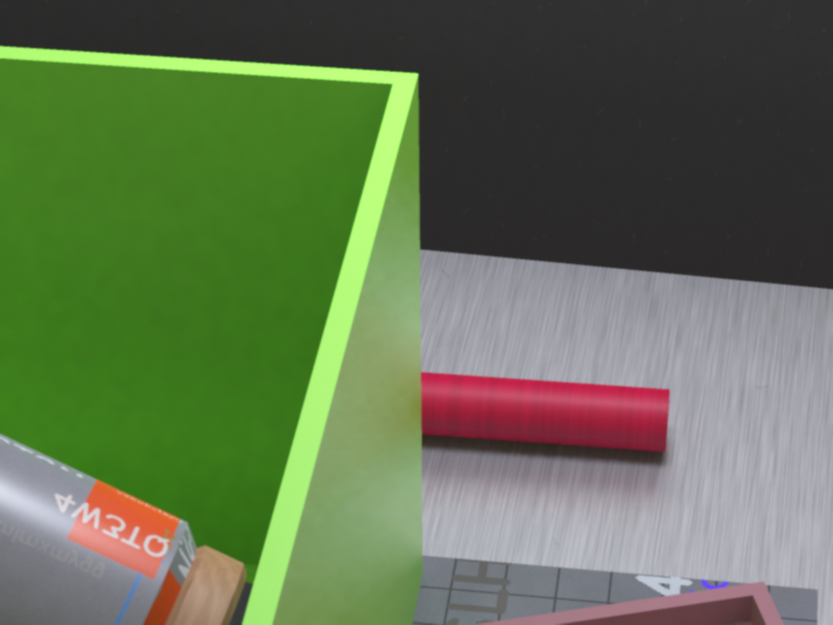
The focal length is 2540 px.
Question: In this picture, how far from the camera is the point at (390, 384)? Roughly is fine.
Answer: 82cm

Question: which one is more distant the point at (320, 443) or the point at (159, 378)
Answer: The point at (159, 378)

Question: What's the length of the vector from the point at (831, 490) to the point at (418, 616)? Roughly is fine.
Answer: 18cm

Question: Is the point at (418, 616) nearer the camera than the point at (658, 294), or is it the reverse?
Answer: The point at (418, 616)

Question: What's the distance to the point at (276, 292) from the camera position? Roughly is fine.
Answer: 88cm

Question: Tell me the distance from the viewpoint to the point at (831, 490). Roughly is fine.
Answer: 100cm

